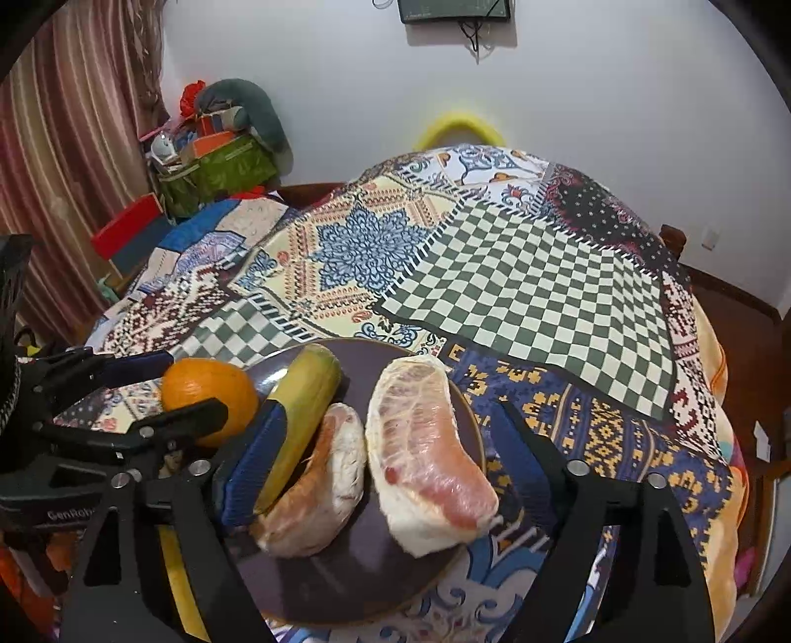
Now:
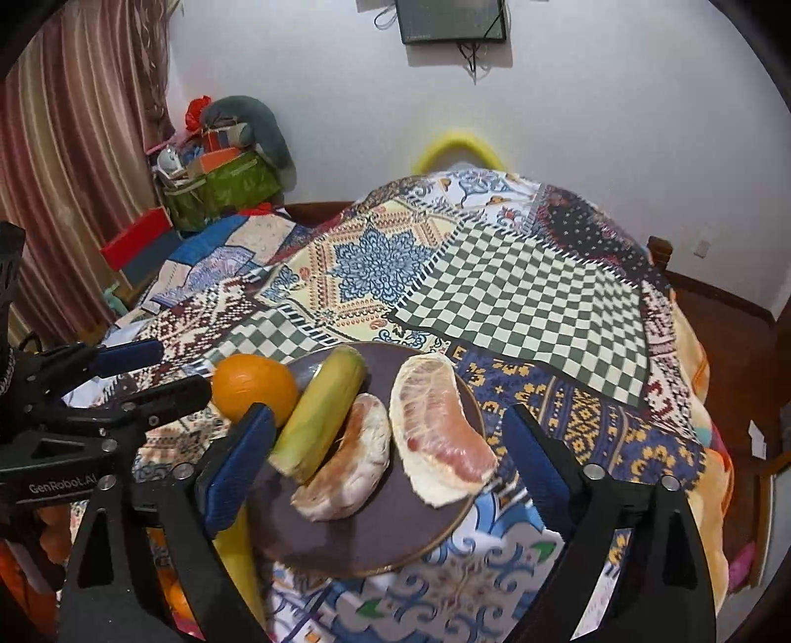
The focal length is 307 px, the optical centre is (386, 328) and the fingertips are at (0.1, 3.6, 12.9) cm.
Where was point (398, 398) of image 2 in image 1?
[377, 412]
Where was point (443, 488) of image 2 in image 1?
[428, 534]
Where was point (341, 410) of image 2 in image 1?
[308, 425]
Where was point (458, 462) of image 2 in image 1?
[448, 500]
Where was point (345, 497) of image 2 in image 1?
[309, 535]
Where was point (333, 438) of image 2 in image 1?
[298, 458]
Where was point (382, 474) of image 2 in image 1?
[353, 508]
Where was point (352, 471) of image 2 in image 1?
[317, 503]
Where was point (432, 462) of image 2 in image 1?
[415, 499]
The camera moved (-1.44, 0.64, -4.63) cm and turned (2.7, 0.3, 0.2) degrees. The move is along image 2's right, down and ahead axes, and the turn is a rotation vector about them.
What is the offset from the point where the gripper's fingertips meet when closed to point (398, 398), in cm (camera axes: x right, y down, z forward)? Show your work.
In image 1: (377, 412)
Lens distortion: small
With the camera's turn undone = (377, 412) rotated by (-2.7, -0.3, -0.2) degrees = (376, 428)
Parallax in y = 428 - 398 = 30 px
Pixels from centre = 428 - 328 = 100 px
Depth = (focal length · move down - pixels from centre · move ahead) / parallax = (307 · 0.64 - 100 · (-4.63)) / 30 = (196.48 - (-463)) / 30 = 659.48 / 30 = 22.0 cm
Right of the camera = (x - centre x) · depth / focal length = (398 - 386) · 22.0 / 307 = 0.9 cm
Down from the camera = (y - centre y) · depth / focal length = (398 - 328) · 22.0 / 307 = 5.0 cm
From the fingertips = (right, down, depth) - fingertips = (0.9, 5.0, 22.0) - (0.1, 3.6, 12.9) = (0.8, 1.4, 9.1) cm
If I closed now, would that point be between the fingertips? no
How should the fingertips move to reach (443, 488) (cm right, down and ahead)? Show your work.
In image 1: (428, 534)
Lens distortion: too large to triangulate
Estimated depth ≈ 15.8 cm
Right of the camera ≈ 3.3 cm
Down from the camera ≈ 9.3 cm
From the fingertips = (right, down, depth) - fingertips = (3.3, 9.3, 15.8) - (0.1, 3.6, 12.9) = (3.2, 5.7, 2.9) cm
If I closed now, would that point be between the fingertips? no
